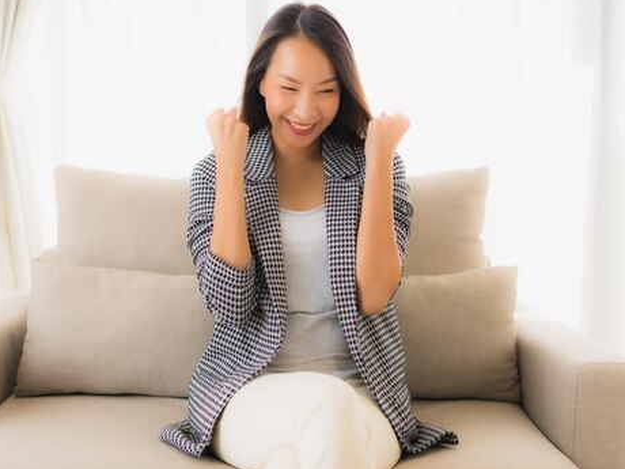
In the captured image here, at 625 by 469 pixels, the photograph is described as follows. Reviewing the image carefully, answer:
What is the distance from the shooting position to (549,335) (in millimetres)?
1927

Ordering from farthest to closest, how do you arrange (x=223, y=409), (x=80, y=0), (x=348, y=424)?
(x=80, y=0) > (x=223, y=409) > (x=348, y=424)

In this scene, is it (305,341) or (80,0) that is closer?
(305,341)

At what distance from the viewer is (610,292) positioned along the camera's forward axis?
2.75m

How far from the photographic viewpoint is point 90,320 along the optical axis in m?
1.94

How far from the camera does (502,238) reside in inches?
108

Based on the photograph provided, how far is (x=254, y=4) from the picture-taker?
268cm

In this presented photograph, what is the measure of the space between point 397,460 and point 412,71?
1.43m

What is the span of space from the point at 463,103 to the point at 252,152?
109 centimetres

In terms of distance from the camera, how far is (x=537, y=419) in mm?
1858

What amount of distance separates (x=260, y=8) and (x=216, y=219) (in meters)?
1.22

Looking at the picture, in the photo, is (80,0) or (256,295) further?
(80,0)

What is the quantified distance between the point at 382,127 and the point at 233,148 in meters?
0.31

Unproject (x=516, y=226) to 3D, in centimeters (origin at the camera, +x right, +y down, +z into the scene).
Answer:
(66, -3, 276)

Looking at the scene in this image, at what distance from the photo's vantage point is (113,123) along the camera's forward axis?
8.81 feet

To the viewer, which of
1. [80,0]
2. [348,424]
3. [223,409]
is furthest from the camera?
[80,0]

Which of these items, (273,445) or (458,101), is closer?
(273,445)

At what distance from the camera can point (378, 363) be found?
1.72m

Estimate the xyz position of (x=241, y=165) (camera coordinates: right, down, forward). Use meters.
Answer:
(-0.14, -0.14, 1.71)

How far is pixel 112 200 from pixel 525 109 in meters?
1.36

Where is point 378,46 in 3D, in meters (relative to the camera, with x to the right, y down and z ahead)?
(0.21, -0.59, 2.69)

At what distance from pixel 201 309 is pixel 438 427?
596mm

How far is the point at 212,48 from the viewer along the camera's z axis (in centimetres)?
268
